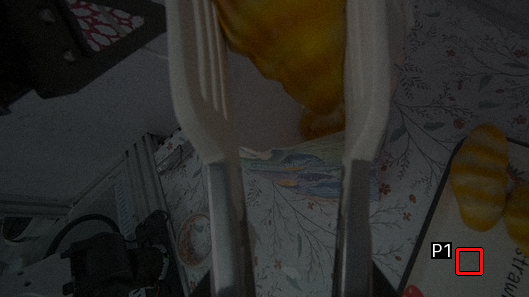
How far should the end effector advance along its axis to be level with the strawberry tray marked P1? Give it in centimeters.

Approximately 11.0 centimetres.

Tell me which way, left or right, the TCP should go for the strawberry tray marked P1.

Right for the strawberry tray marked P1.

